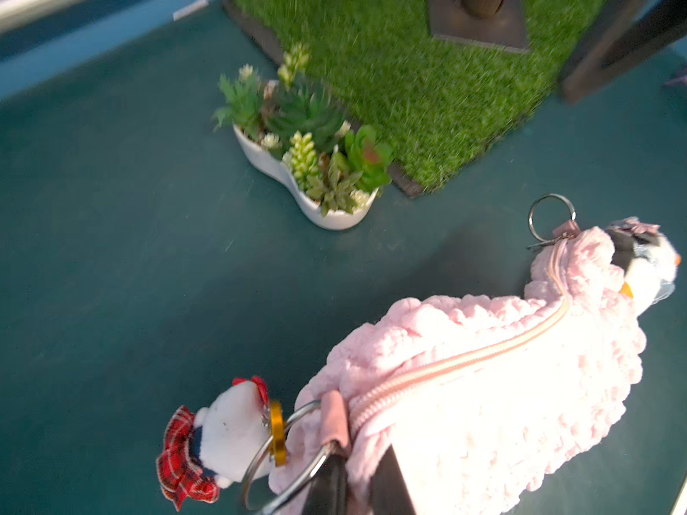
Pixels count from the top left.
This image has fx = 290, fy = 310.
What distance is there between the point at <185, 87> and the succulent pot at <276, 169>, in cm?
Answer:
14.7 cm
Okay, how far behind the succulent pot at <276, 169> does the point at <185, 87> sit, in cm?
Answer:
4.9 cm
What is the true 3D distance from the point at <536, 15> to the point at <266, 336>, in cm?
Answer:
54.4 cm
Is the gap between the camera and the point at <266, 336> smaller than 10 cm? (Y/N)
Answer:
N
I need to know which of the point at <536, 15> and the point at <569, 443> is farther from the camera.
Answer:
the point at <536, 15>
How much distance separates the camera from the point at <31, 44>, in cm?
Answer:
31.7 cm
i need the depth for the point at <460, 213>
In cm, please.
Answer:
30.9 cm
